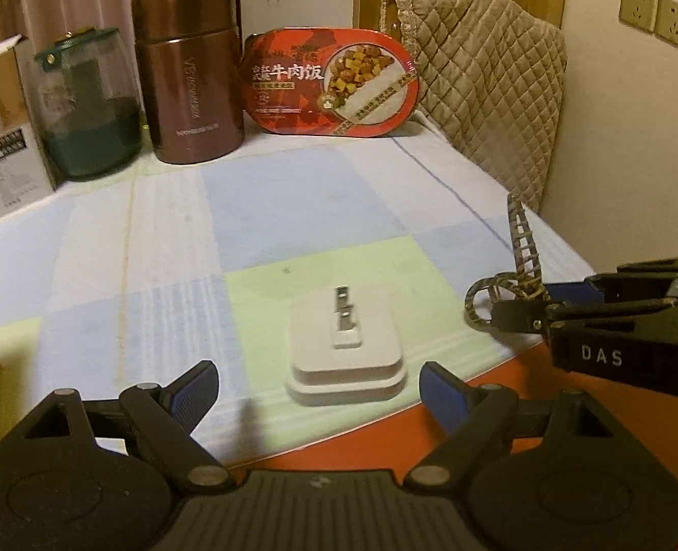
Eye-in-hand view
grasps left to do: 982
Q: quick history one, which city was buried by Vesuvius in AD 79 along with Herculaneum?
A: Pompeii was buried in that eruption.
Q: how far is the brown thermos at 190,73 from the white plug adapter at 344,358 in real life
Measure in mm. Number only.
A: 318
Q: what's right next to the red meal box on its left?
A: A shiny brown thermos is next to it.
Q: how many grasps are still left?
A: There are 982 grasps left.
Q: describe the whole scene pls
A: A table is covered with a cloth in pale blue, white and green checks, and a white plug adapter stands on it between two black gripper fingers. At the back are a carton, a clear container with a dark lower part, a brown thermos and a red meal box, with a quilted beige cover behind them. Another black device marked DAS reaches in from the right.
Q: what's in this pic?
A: A white plug adapter sits prongs-up on a checked tablecloth in front of a black gripper, with a thermos, a red meal box and other items behind it.
